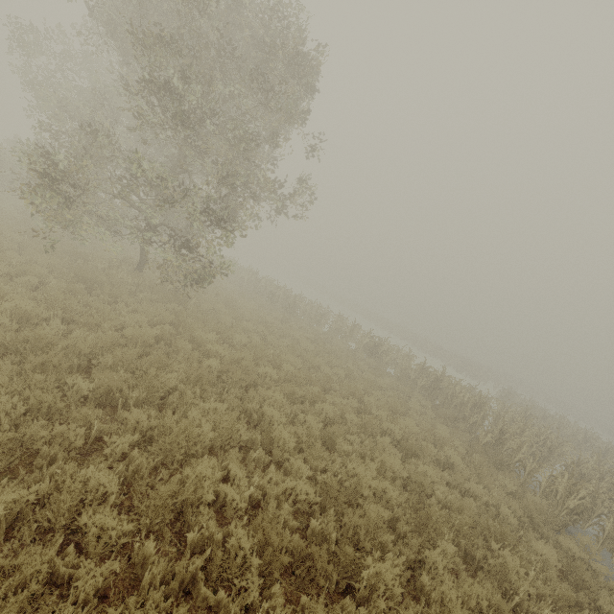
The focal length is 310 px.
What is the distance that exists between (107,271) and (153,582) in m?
11.4

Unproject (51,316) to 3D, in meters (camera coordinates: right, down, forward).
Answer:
(-5.83, 0.21, 7.00)

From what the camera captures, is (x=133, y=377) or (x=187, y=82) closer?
(x=133, y=377)

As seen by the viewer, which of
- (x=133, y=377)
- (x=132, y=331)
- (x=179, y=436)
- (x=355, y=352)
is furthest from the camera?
(x=355, y=352)

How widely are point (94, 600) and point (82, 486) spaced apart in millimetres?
1222

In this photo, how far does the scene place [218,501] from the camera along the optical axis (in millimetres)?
4445

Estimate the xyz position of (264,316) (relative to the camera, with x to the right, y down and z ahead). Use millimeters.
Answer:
(-2187, 467, 15727)

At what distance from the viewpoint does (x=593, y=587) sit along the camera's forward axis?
241 inches

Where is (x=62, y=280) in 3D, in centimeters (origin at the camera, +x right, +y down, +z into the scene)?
(-699, -76, 879)

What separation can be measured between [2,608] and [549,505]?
1234 cm

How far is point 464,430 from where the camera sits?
12.9 metres

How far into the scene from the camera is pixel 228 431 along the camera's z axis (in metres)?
5.70

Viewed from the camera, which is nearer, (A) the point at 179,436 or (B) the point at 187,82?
(A) the point at 179,436

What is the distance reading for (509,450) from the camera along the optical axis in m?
12.4

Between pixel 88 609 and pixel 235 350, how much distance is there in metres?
7.40

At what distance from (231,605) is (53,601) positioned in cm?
164

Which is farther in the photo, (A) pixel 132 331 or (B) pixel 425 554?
(A) pixel 132 331

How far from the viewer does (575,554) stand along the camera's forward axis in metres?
7.05

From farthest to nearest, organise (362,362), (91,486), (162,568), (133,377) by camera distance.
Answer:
(362,362)
(133,377)
(91,486)
(162,568)

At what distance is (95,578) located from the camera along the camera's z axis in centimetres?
292

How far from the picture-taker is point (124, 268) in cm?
1241

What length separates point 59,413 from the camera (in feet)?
15.6

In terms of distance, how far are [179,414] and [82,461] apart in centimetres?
164
